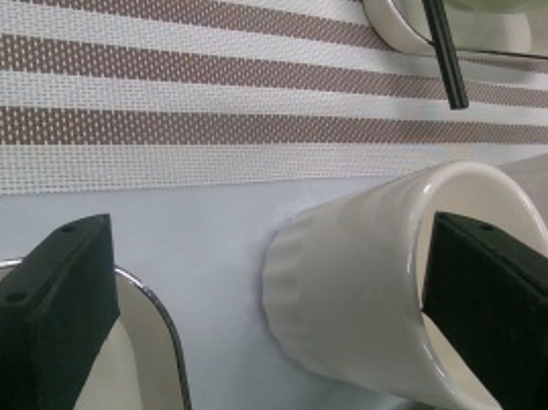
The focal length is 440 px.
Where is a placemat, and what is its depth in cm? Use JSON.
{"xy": [166, 76], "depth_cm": 15.3}
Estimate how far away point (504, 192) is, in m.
0.121
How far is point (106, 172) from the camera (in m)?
0.138
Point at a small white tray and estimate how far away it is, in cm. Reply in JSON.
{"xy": [494, 35], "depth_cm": 24.7}
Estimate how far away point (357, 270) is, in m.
0.109
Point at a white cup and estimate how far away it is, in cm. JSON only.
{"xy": [347, 255], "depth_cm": 11.3}
